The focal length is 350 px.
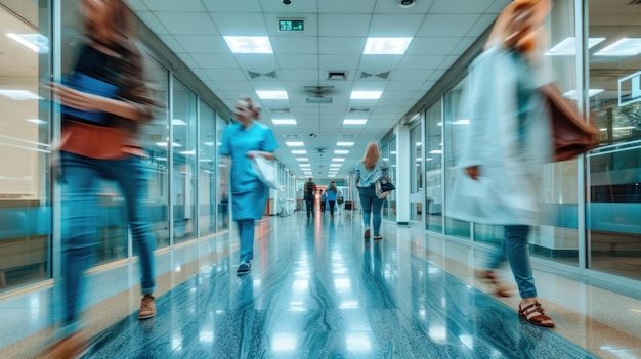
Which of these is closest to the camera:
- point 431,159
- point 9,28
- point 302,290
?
point 302,290

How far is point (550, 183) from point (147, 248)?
3.60 m

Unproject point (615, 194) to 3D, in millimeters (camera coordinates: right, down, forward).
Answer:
(2284, 119, 2725)

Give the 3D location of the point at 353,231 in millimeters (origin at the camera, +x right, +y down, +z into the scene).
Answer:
(657, 1031, 6957)

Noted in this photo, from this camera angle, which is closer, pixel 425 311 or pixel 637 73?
pixel 425 311

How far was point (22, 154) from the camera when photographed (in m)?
2.79

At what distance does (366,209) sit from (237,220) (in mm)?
3022

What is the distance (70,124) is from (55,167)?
16 centimetres

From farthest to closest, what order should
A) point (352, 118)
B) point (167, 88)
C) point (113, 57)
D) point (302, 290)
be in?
point (352, 118), point (167, 88), point (302, 290), point (113, 57)

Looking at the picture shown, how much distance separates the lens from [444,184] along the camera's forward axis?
21.9 feet

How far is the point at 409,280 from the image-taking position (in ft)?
8.55

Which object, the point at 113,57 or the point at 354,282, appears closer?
the point at 113,57

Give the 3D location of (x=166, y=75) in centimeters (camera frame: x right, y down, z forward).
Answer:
(-233, -158, 532)

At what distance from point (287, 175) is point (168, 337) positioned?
25147mm

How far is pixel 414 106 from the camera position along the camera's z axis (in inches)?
336

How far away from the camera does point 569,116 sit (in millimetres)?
1544

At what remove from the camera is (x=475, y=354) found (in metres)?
1.36

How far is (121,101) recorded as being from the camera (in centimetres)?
139

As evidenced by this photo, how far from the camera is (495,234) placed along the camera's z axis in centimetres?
464

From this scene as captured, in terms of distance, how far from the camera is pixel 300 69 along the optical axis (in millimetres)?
5934

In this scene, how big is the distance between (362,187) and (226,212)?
4.84 meters

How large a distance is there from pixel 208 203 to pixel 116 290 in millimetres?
5172

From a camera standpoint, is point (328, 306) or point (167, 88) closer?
point (328, 306)
